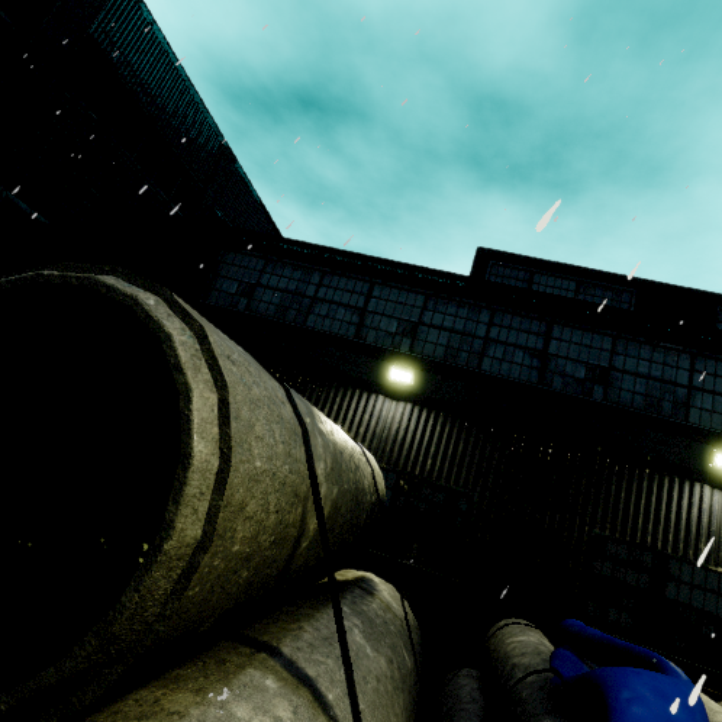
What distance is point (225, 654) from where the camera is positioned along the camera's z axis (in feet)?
9.44

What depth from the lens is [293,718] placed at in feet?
8.07

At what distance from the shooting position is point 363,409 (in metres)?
9.33

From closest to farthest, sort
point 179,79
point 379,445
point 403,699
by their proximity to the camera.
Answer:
point 403,699 → point 379,445 → point 179,79

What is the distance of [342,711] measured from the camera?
2.90 m

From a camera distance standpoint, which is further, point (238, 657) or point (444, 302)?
point (444, 302)

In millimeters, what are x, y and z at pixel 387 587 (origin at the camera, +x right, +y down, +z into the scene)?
(382, 3087, 6470)

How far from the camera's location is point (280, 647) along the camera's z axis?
315cm

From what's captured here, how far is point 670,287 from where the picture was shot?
12.0 metres

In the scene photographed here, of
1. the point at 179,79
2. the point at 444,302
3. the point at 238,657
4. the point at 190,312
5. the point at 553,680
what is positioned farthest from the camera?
the point at 179,79

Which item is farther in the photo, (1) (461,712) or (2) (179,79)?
(2) (179,79)

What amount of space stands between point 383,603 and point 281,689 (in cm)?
322

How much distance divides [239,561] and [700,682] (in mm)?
2541

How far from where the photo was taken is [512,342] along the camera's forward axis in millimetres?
9350

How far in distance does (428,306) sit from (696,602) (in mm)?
6983

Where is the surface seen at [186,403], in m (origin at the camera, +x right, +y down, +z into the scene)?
(-0.74, 0.18, 2.02)

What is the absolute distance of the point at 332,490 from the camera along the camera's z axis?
3798 mm

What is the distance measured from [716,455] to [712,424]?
2.37 ft

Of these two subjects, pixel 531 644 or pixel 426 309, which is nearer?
pixel 531 644

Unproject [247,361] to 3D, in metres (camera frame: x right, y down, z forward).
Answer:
(-0.65, 0.00, 2.71)

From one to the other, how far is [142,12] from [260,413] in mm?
18450

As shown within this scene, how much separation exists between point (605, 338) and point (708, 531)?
3.73m

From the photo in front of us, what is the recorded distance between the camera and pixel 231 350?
2.50 m
